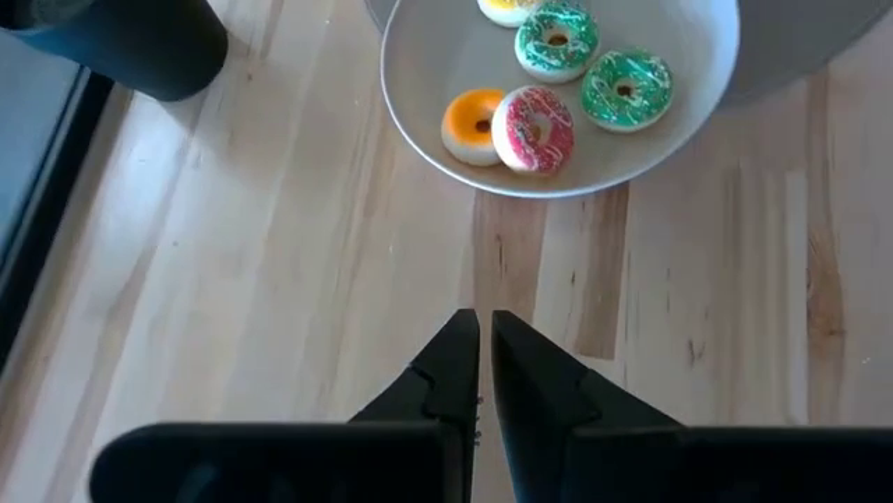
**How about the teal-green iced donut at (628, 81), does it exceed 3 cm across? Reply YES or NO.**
YES.

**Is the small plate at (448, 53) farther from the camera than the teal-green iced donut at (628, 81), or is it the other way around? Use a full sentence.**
Of the small plate at (448, 53) and the teal-green iced donut at (628, 81), the one with the larger depth is the small plate.

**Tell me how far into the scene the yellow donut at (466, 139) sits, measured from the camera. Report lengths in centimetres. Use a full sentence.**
The yellow donut at (466, 139) has a depth from the camera of 24.9 cm.

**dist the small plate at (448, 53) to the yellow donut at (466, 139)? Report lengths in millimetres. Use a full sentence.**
The direct distance between the small plate at (448, 53) and the yellow donut at (466, 139) works out to 81 mm.

